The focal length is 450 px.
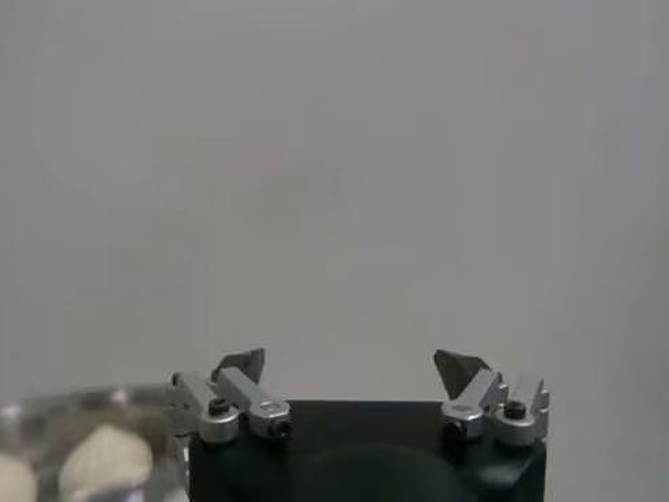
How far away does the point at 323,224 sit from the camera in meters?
0.571

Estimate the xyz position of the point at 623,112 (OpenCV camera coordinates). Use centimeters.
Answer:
(33.4, -16.0, 51.6)

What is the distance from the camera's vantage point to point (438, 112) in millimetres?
536

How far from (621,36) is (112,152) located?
63.2 cm

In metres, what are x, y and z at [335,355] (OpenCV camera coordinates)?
(0.002, 0.138, 0.589)

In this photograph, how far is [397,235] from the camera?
0.559 meters

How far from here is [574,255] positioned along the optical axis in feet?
1.742

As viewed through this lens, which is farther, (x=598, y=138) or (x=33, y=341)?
(x=33, y=341)

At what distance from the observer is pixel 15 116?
0.570 metres

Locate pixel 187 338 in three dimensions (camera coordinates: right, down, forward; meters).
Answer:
(-0.201, 0.120, 0.607)

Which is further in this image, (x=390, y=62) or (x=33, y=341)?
(x=33, y=341)

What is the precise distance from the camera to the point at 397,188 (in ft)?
1.799

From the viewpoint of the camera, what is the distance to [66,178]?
0.583 meters

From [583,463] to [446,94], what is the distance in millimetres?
472

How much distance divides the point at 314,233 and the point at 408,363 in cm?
20.7

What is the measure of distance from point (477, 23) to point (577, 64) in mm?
124

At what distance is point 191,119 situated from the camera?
0.560 metres

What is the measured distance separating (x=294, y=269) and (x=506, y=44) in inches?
14.60

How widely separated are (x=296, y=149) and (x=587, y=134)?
346 mm

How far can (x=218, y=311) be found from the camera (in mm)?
596
